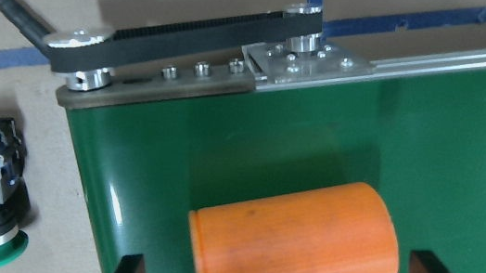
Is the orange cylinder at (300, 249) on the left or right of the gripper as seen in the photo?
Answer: Right
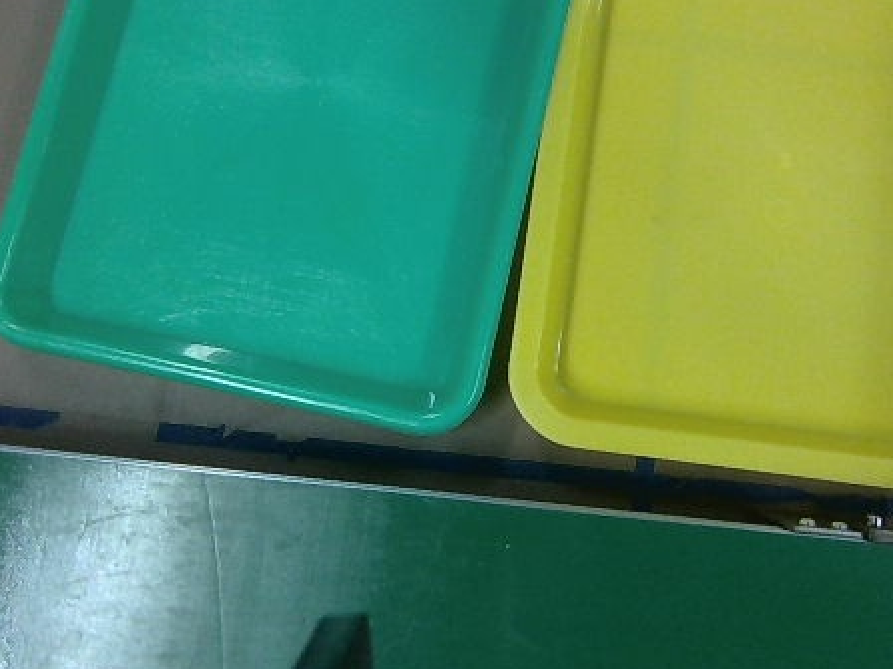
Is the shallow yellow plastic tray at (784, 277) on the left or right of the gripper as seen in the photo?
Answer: Right
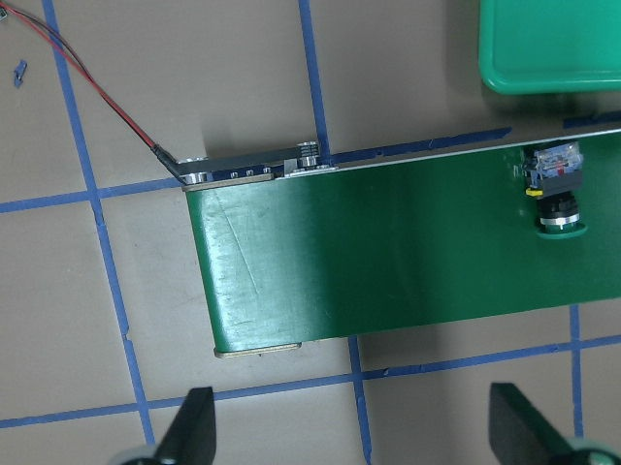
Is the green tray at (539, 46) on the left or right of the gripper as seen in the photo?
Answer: Right
